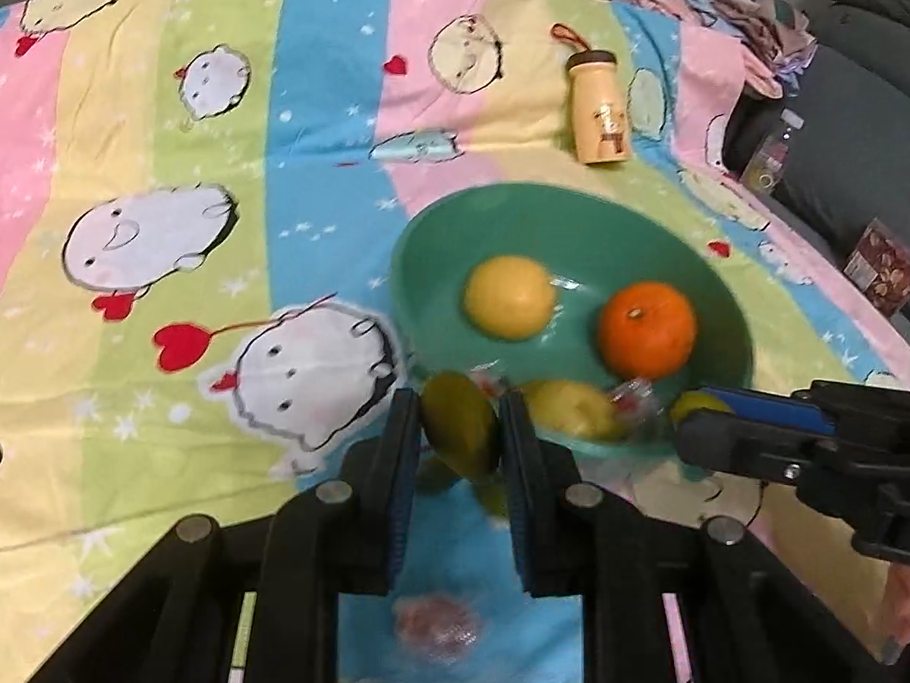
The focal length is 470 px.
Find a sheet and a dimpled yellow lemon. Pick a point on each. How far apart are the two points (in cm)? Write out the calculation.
Sheet: pixel (84, 399), depth ~ 20.3 cm
Dimpled yellow lemon: pixel (511, 297), depth ~ 27.7 cm
Difference in the image plane ~ 26.2 cm
Depth difference = 27.7 - 20.3 = 7.4 cm
Total distance = sqrt(difference in the image plane**2 + depth difference**2) = sqrt(26.2**2 + 7.4**2) = 27.2 cm
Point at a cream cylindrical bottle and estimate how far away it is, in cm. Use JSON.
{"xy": [598, 111], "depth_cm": 50.3}
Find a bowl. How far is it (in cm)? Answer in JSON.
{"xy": [433, 240], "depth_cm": 27.4}
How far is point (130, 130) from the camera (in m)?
0.37
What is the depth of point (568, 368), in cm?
29.4
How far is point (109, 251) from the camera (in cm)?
29.7
